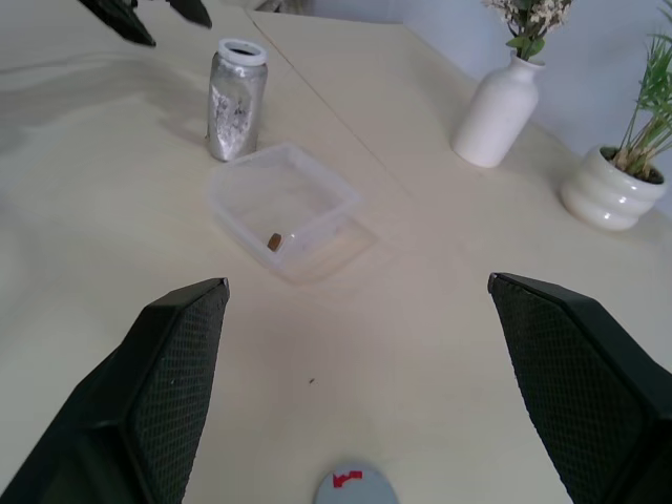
The depth of point x=160, y=401 is 6.3 cm.
Seen from the camera, point x=364, y=261 lies at a depth of 38.5 cm.
Measured from the camera, point x=354, y=161 is 50.5 cm away.
